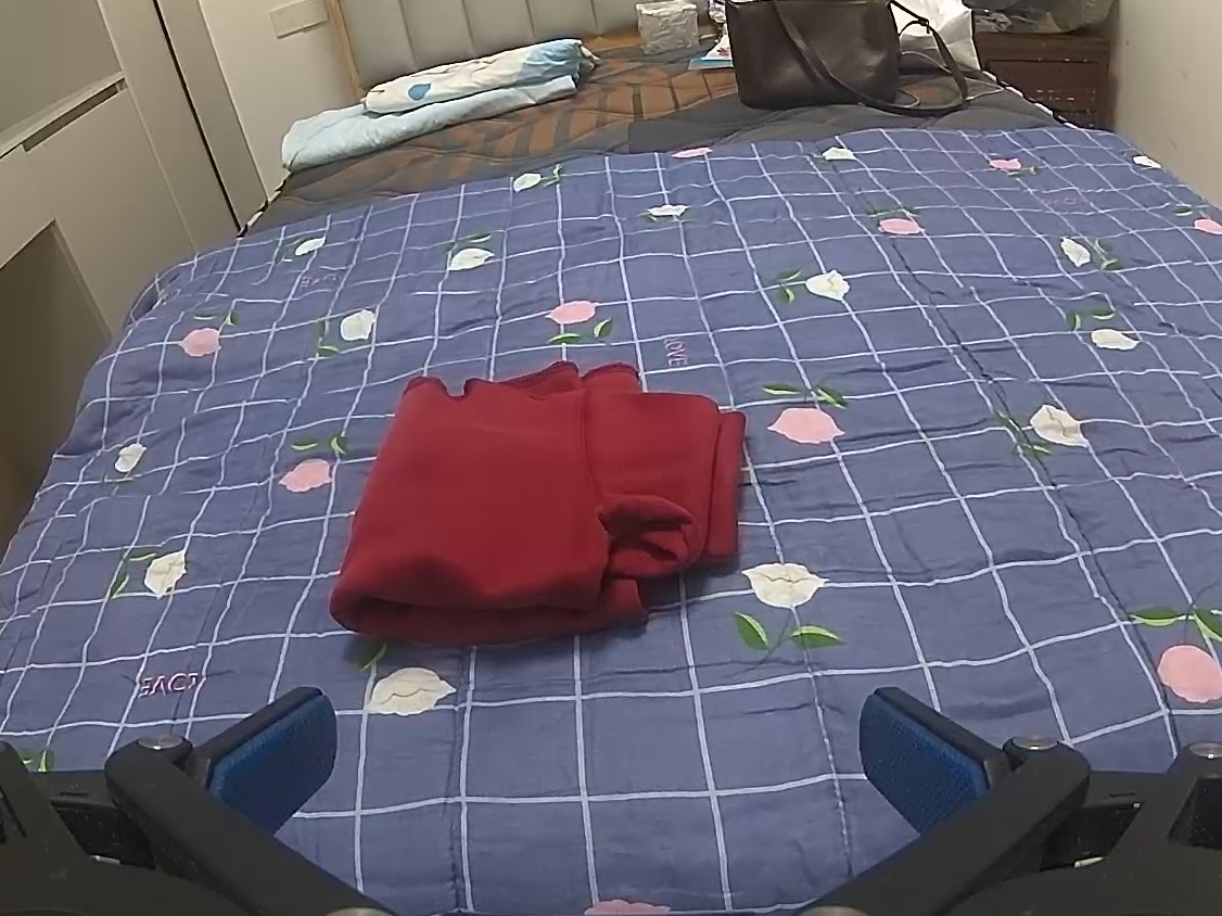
Given that the brown handbag won't move, must the red garment @ column 519, row 508 go left or right to reach it?

Right

Would the red garment @ column 519, row 508 turn out too wide for fingers spreading to 4.5 in? Yes or no?

Yes

Does the light blue cloth @ column 331, row 136 need to be pushed right or left to be horizontally centred in the photo?

Right

